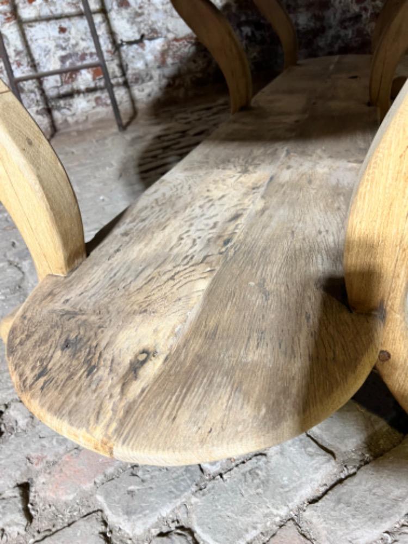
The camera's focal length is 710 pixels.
[request] distance from the weathered wood plank at (216, 291) to pixel (186, 440)?
[reply] Straight-line distance, the weathered wood plank at (216, 291) to pixel (186, 440): 0.28 m.
[request] distance from pixel (89, 189) to the metal bar at (57, 72)?
[reply] Straight-line distance, pixel (89, 189) to the metal bar at (57, 72): 0.73 m.
[request] distance from pixel (75, 129) to pixel (172, 42)?
[reply] Straight-line distance, pixel (75, 129) to pixel (172, 42): 0.59 m.
[request] is the camera less than 2 m away from the weathered wood plank at (216, 291)
Return a boolean.
[reply] true
[request] Depth ordering question: pixel (172, 42) in front of pixel (186, 440) relative to the camera? Return a boolean.
[reply] false
[request] In terms of distance to the camera, which is greater: pixel (89, 189) or the metal bar at (57, 72)?
[reply] Between pixel (89, 189) and the metal bar at (57, 72), the one lying at greater depth is the metal bar at (57, 72).
